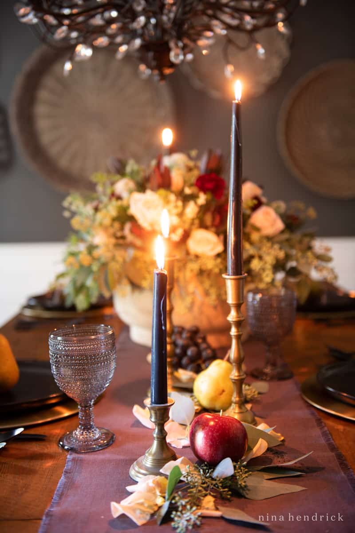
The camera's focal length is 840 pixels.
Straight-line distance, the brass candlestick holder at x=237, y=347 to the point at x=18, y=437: 1.1 feet.
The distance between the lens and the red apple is 3.6 feet.
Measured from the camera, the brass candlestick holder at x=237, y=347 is 4.0 feet away.
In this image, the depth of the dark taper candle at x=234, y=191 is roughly 3.9 feet.
